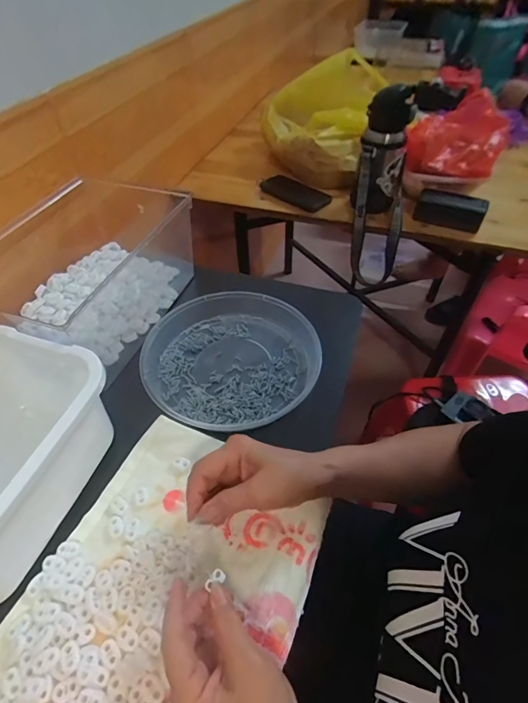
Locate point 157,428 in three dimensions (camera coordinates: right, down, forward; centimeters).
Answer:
(-13.1, 9.5, 47.3)

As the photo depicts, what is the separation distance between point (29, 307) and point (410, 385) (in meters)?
0.789

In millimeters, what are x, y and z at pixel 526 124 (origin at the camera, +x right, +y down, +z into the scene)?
(755, -652, 1109)

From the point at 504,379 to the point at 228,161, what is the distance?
36.68 inches

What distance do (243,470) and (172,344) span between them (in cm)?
27.2

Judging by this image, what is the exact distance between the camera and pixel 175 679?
271 millimetres

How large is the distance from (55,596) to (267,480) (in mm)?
226

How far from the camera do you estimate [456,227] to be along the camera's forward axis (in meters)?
0.794

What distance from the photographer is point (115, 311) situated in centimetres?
59.3

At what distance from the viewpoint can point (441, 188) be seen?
0.810 metres

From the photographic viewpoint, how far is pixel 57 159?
604mm

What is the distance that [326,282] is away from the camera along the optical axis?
1.988 meters

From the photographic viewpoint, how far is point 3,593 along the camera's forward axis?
352mm

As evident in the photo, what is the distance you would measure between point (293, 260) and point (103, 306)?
1.413 meters

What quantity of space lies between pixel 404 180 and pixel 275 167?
35.4cm

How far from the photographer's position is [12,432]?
48.3 cm

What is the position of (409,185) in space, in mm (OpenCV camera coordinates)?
(316, -363, 841)

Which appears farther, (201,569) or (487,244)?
(487,244)

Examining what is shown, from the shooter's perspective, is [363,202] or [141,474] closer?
[141,474]

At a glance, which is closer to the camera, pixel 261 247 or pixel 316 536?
pixel 316 536

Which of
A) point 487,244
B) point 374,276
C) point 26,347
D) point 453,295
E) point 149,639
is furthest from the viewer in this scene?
point 374,276

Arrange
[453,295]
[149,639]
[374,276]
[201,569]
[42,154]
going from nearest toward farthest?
1. [149,639]
2. [201,569]
3. [42,154]
4. [453,295]
5. [374,276]

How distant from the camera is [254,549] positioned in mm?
384
